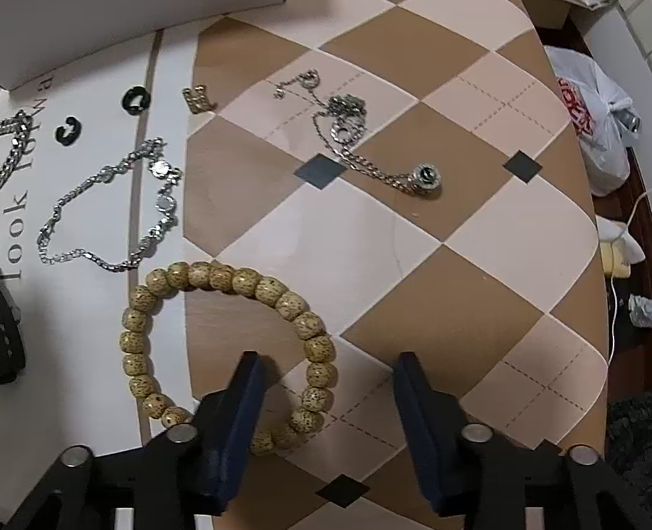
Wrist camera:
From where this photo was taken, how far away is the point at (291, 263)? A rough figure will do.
0.13 m
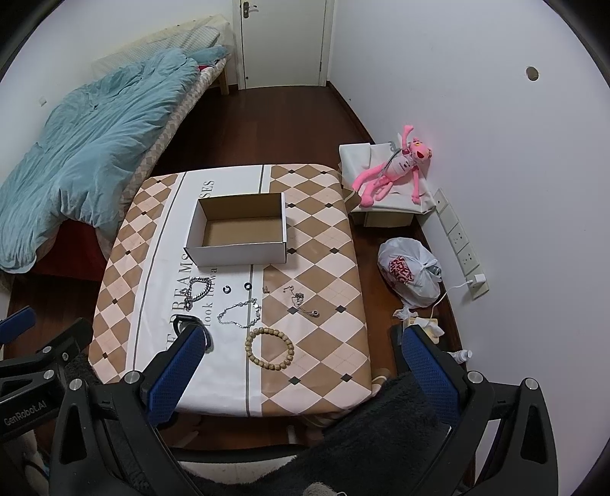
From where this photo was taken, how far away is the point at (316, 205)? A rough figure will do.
0.52 m
